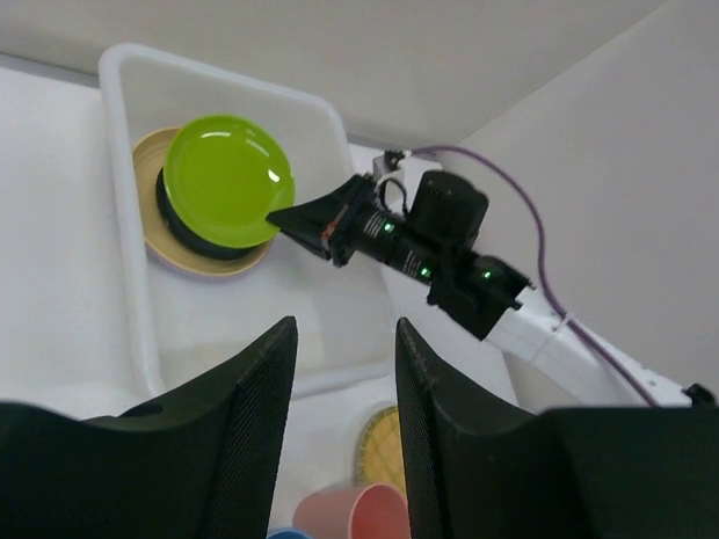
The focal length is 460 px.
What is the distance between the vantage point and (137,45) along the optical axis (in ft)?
1.564

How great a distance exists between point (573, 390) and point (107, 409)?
464 millimetres

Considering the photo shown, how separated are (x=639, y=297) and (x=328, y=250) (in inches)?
22.53

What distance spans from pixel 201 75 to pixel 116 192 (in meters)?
0.194

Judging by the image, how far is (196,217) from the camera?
512 millimetres

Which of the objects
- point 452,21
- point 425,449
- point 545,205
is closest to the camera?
point 425,449

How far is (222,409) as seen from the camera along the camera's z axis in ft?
0.247

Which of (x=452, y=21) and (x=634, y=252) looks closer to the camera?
(x=452, y=21)

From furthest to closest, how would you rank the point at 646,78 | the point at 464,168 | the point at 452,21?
the point at 464,168 > the point at 646,78 > the point at 452,21

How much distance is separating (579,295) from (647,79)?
0.381 metres

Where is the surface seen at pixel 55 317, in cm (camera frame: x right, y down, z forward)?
(-30.6, 4.8, 45.4)

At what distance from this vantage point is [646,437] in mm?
32

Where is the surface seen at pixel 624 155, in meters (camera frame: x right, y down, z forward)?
(0.456, -0.196, 0.776)

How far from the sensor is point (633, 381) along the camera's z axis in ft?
1.317

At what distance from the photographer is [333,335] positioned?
645 mm

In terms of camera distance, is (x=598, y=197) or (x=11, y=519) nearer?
(x=11, y=519)

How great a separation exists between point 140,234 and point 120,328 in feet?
0.448

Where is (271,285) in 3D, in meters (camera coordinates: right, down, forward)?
(-0.120, 0.022, 0.627)

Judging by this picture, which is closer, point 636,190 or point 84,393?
point 84,393

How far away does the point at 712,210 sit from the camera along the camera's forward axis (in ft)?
2.259

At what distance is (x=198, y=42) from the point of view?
1.889ft

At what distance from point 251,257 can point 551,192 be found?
23.52 inches

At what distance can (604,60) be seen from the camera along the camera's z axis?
2.611 feet
